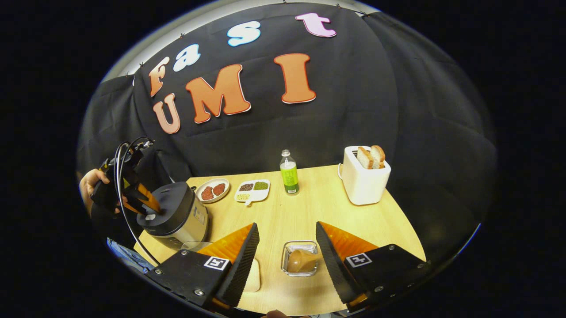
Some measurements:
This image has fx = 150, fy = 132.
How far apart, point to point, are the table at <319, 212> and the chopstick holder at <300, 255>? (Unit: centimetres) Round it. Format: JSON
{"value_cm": 25}
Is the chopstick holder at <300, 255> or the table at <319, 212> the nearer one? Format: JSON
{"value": "chopstick holder"}
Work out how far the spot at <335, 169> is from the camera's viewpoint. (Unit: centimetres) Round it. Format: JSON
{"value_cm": 70}
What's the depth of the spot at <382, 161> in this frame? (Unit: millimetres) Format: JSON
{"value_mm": 362}
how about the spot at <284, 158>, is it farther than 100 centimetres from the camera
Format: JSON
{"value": false}
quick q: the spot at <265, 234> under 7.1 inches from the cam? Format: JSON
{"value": false}
